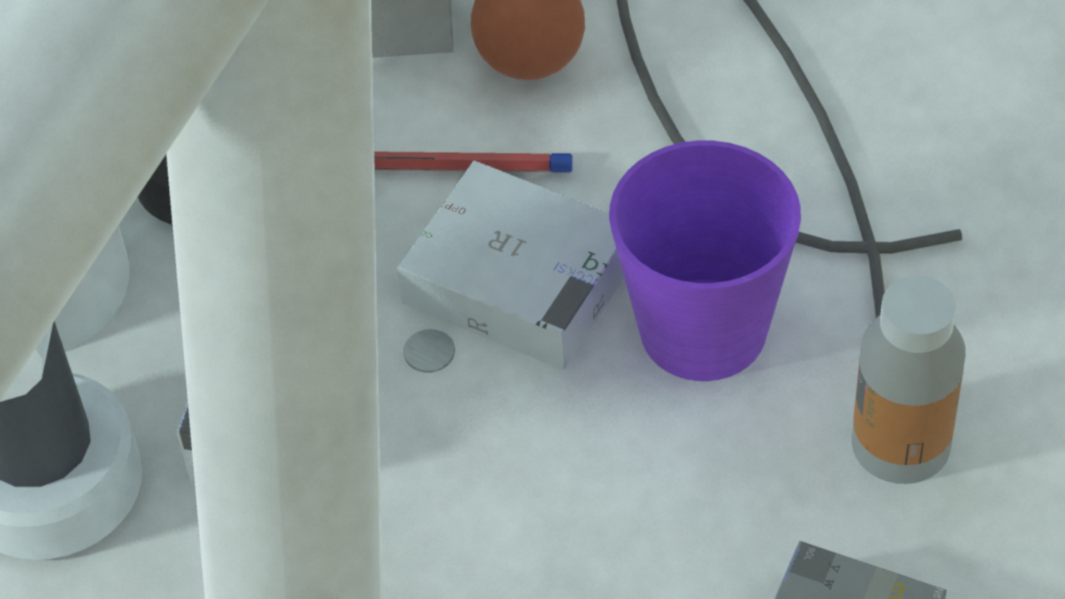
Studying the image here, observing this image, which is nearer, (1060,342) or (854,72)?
(1060,342)

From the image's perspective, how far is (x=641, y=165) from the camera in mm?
1081

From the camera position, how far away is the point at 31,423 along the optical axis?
40.11 inches

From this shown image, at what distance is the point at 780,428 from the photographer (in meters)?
1.096

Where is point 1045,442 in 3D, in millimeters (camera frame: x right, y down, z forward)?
(226, 63, 1084)

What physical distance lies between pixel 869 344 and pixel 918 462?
0.067 meters

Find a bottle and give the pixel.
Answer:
(908, 383)

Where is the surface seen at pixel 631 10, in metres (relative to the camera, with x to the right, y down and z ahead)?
(0.050, -0.147, 1.255)

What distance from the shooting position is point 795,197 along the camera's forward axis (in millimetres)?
1065

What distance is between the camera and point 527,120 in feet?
3.980

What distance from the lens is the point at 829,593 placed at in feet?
3.324

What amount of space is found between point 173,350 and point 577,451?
0.196 meters

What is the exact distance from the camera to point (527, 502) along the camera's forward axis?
1.078m

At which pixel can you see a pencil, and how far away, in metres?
(468, 158), 1.188 metres

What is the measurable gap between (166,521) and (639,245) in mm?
243

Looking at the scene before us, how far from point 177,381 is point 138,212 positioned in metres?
0.105

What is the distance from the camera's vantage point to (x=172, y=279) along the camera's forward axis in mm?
1163

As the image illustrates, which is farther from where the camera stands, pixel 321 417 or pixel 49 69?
pixel 321 417

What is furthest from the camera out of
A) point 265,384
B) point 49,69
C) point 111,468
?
point 111,468
